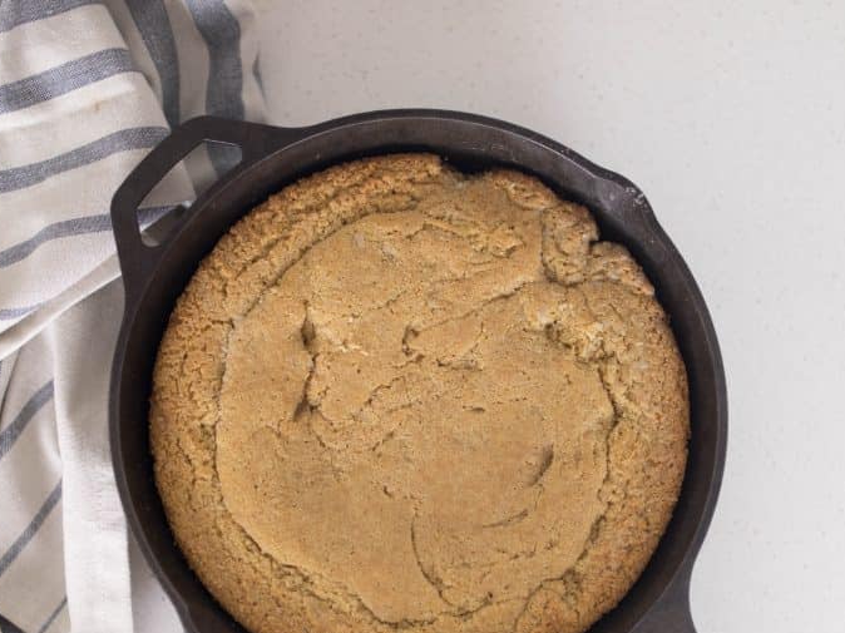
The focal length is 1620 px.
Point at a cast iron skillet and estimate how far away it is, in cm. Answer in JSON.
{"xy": [670, 568], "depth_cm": 78.9}
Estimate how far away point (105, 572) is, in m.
0.88
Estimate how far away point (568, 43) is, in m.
0.93
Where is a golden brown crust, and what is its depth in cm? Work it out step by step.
Pixel: (416, 424)
Edges: (154, 370), (682, 474)
Span in pixels = √((682 − 154)² + (474 − 370)²) = 538 px
Actual span ≈ 26.6 cm
Distance from the camera = focal length × actual span / span in pixels = 1620 × 26.6 / 538 = 80.1 cm
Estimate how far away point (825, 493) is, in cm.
91.8
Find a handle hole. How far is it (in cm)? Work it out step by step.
Pixel: (177, 188)
Edges: (139, 232), (227, 143)
Span in pixels = √((227 − 139)² + (232 − 143)²) = 125 px
Actual span ≈ 6.6 cm
Distance from the camera = focal length × actual span / span in pixels = 1620 × 6.6 / 125 = 85.5 cm
